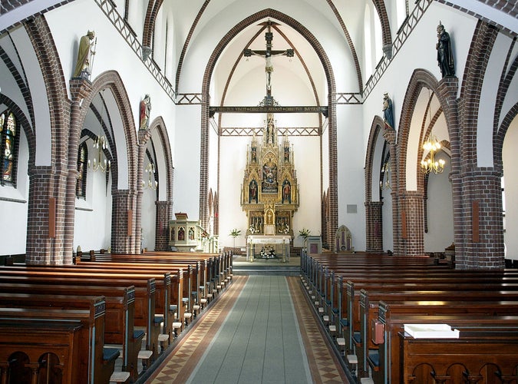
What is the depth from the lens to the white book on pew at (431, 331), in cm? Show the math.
Edges: (404, 331), (459, 331)
Actual size parallel to the image plane ≈ 36.9 cm
Size in pixels = 459 − 404 = 55 px
Focal length ≈ 460 px
Depth = focal length × actual size / size in pixels = 460 × 36.9 / 55 = 308.6 cm
